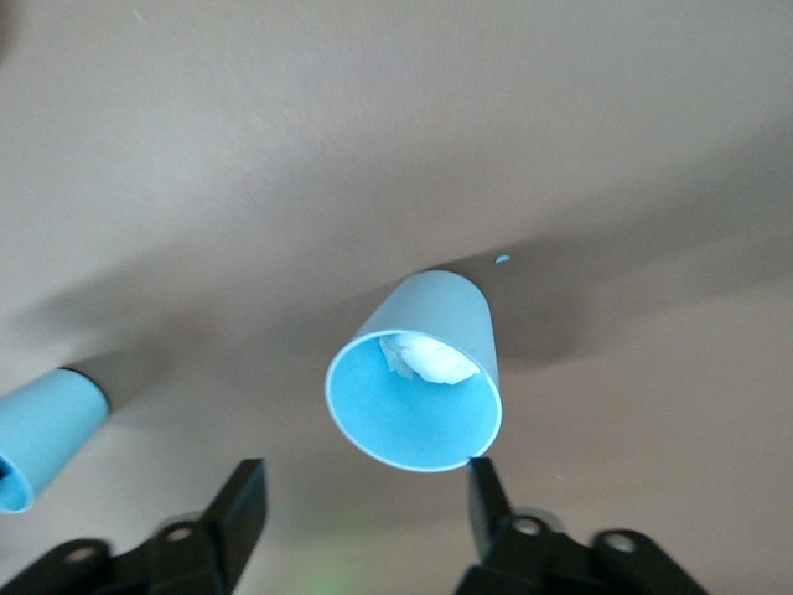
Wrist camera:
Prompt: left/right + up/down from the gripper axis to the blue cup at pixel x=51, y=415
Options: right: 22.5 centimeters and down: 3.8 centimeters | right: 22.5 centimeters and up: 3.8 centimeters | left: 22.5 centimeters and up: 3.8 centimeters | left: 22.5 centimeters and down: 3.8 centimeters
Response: left: 22.5 centimeters and down: 3.8 centimeters

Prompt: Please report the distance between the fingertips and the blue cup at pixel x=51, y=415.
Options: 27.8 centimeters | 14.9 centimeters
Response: 27.8 centimeters

